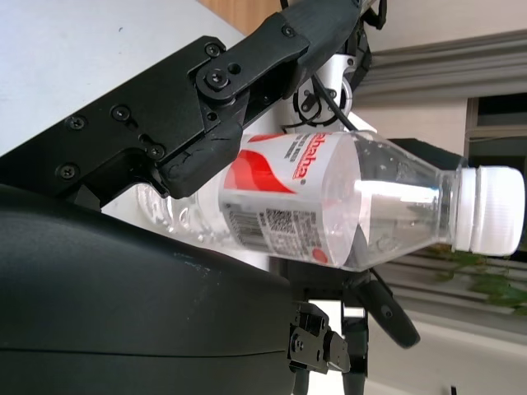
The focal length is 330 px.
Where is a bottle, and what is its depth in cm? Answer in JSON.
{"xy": [344, 201], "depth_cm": 13.8}
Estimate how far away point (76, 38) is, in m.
0.151
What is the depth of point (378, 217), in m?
0.139
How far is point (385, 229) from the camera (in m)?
0.140
